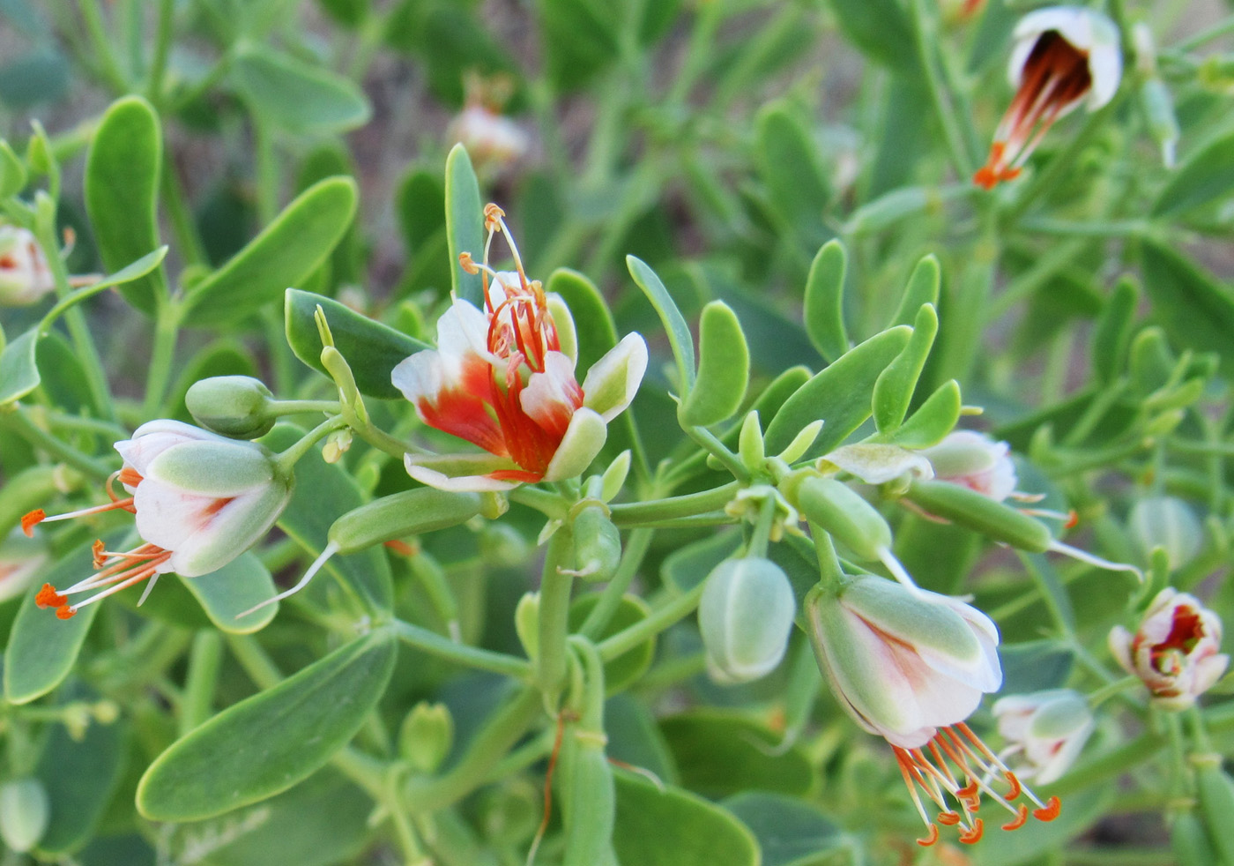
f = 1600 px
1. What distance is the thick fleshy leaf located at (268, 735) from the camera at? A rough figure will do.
5 inches
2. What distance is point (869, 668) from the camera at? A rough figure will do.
4 inches
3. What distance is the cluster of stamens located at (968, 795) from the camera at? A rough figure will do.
4 inches
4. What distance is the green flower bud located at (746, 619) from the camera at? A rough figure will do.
4 inches
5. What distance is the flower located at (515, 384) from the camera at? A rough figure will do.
4 inches
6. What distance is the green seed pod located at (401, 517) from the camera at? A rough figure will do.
4 inches
